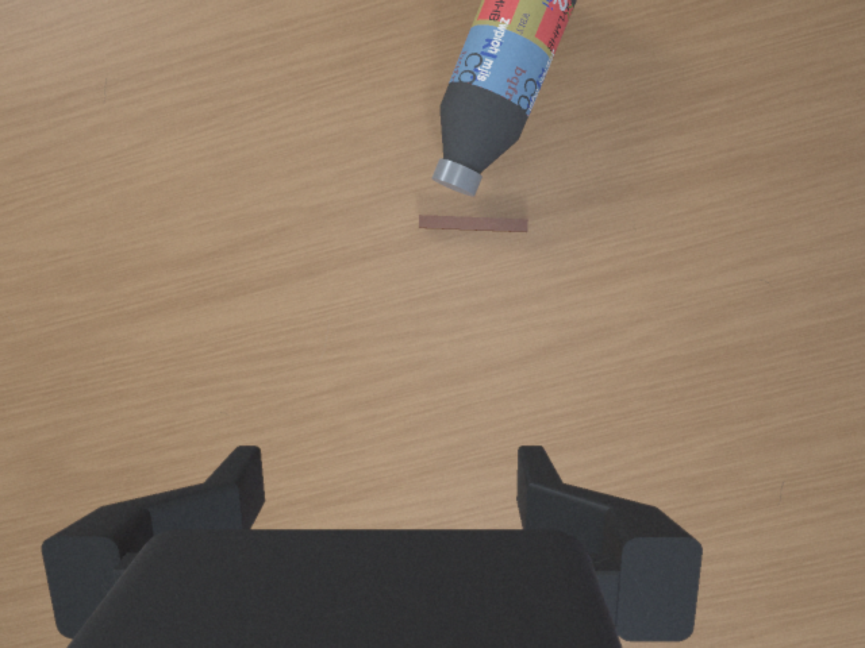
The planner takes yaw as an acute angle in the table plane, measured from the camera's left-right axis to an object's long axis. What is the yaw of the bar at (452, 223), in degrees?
2 degrees
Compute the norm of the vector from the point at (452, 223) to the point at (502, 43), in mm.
115 mm
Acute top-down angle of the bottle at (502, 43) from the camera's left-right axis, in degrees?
68 degrees
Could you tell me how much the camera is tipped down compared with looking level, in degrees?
84 degrees
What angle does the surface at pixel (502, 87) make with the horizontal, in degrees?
13 degrees
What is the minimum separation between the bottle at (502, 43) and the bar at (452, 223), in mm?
15 mm
